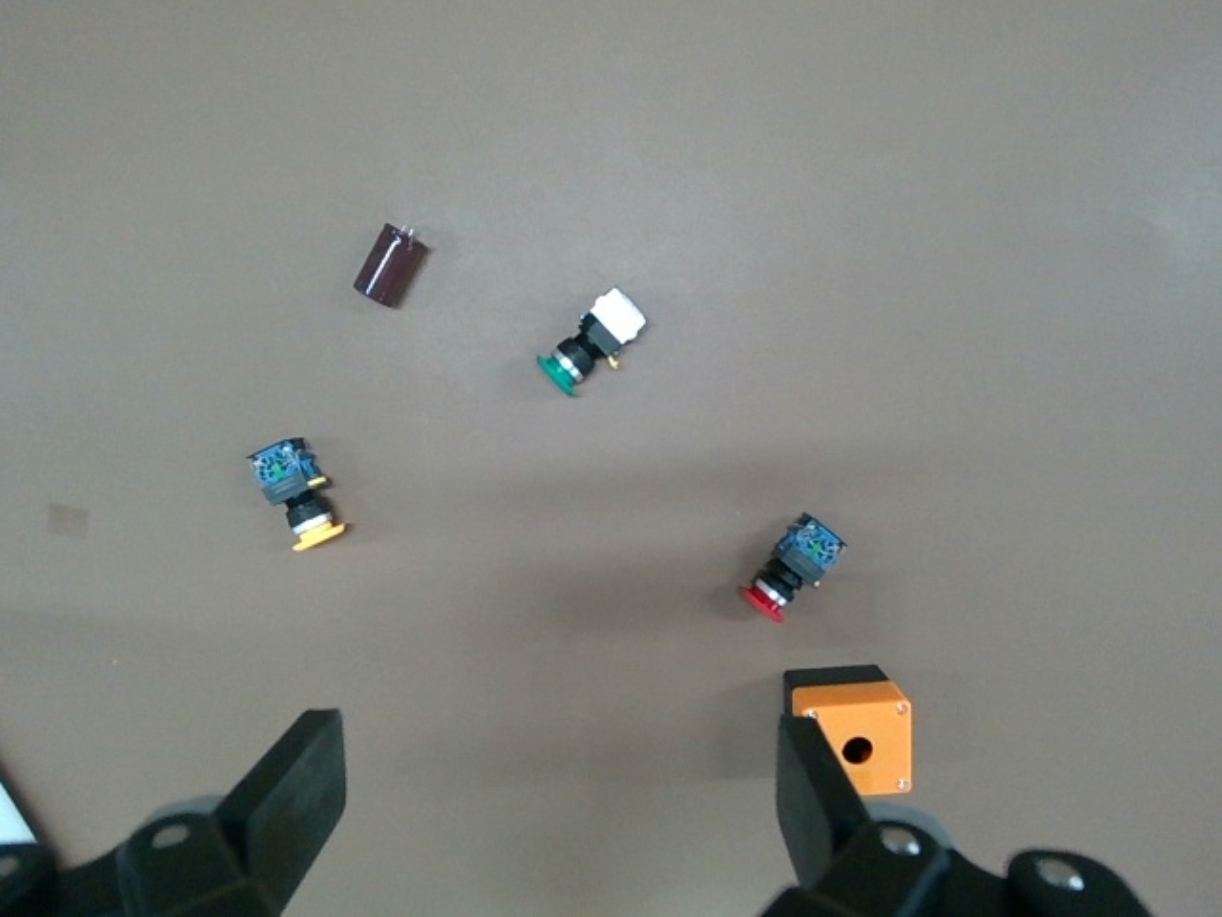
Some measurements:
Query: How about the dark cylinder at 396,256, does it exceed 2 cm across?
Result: yes
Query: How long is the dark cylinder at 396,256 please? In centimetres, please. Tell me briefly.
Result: I'd say 5.3 cm.
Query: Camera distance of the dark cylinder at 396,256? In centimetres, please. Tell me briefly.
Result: Approximately 50.8 cm.
